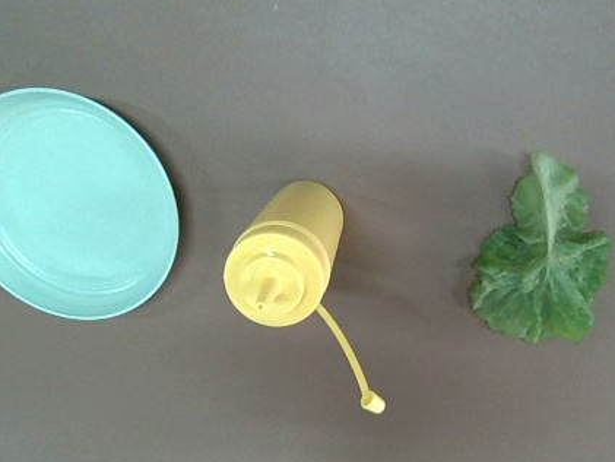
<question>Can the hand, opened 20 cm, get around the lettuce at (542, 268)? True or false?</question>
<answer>True</answer>
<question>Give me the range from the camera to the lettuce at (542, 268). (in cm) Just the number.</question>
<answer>48.4</answer>
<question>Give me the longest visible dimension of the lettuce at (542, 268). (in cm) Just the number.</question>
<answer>15.5</answer>
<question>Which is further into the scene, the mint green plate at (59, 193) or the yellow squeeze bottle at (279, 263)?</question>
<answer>mint green plate</answer>
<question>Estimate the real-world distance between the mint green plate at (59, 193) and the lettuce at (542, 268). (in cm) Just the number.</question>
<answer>42.5</answer>
